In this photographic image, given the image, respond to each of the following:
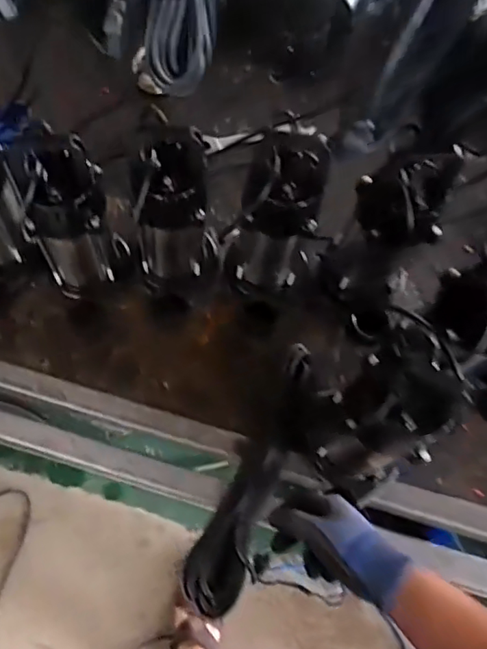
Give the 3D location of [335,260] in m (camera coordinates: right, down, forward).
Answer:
(0.131, -0.093, 0.797)

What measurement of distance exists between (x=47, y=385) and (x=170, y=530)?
2.600ft

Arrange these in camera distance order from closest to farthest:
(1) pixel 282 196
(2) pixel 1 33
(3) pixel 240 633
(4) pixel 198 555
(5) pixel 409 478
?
(1) pixel 282 196, (4) pixel 198 555, (5) pixel 409 478, (2) pixel 1 33, (3) pixel 240 633

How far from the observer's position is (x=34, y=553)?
136.9 cm

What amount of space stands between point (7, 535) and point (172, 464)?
0.876 meters

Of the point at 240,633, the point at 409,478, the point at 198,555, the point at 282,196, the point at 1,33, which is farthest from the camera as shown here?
the point at 240,633

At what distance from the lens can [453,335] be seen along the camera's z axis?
0.604 meters

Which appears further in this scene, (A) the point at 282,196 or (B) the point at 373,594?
(A) the point at 282,196

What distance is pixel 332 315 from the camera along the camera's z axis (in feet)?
2.742

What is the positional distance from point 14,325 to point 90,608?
897 millimetres

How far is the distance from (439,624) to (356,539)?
0.098 m

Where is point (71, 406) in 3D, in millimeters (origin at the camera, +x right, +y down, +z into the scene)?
(-240, 115, 748)

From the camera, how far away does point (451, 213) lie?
898 mm

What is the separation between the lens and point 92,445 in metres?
0.726

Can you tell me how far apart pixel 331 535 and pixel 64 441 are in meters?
0.372

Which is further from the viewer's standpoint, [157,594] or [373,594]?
[157,594]

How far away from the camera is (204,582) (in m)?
0.662

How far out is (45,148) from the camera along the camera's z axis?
1.913 ft

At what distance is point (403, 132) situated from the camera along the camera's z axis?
1.979ft

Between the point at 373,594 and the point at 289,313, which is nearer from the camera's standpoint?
the point at 373,594

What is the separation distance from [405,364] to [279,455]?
272mm

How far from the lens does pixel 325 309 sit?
83.5 cm

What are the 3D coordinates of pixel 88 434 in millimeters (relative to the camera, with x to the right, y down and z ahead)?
(-216, 152, 747)
